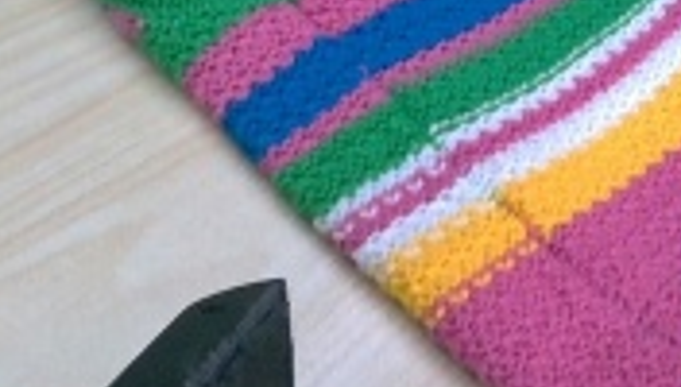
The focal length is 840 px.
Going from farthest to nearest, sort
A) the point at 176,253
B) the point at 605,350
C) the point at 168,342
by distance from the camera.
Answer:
the point at 176,253, the point at 605,350, the point at 168,342

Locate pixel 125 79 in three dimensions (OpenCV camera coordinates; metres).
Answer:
(-0.046, -0.024, 0.200)

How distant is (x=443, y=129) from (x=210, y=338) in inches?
4.21

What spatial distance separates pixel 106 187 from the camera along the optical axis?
0.602ft

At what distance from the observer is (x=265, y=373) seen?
93mm

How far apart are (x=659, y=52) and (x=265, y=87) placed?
0.10 meters

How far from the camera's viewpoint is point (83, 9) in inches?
8.35

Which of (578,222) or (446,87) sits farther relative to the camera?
(446,87)

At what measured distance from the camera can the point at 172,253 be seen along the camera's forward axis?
175mm

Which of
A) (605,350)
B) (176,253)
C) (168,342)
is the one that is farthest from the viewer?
(176,253)

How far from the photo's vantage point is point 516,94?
0.626 feet

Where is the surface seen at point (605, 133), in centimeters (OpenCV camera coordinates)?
(6.0, -1.4, 18.6)

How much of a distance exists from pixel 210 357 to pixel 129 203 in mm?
106

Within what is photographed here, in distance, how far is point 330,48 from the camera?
7.61 inches

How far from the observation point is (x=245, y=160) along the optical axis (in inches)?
7.41

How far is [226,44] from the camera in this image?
7.56 inches

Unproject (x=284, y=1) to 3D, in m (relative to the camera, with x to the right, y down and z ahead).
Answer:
(-0.011, -0.042, 0.198)

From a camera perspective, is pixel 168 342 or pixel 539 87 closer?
pixel 168 342

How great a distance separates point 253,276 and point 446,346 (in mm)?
41

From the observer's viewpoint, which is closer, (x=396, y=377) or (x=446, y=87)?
(x=396, y=377)

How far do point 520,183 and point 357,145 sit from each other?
0.04m

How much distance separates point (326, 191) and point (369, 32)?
0.04 metres

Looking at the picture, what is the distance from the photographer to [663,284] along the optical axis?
16.1 centimetres
